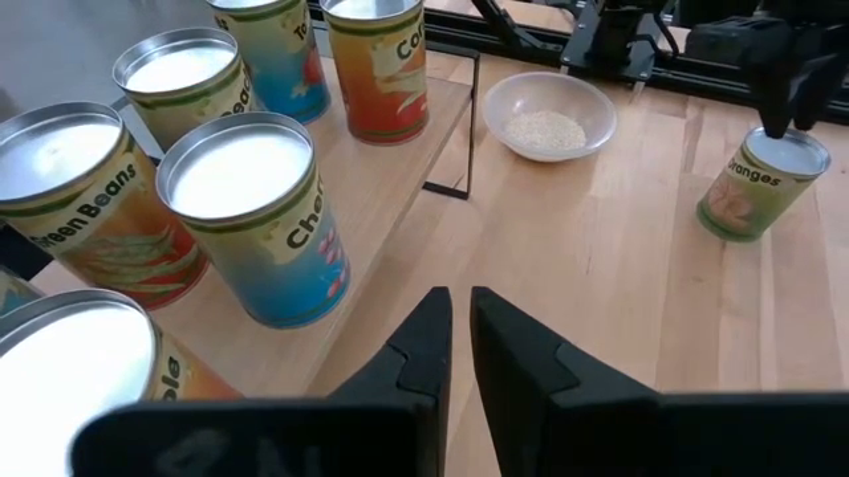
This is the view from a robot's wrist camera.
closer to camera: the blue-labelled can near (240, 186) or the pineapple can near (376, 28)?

the blue-labelled can

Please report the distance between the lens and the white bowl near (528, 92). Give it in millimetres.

561 millimetres

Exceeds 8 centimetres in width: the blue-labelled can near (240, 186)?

no

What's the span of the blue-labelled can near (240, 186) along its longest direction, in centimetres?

11.3 centimetres

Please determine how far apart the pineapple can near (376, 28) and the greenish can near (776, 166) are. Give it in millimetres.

365 millimetres

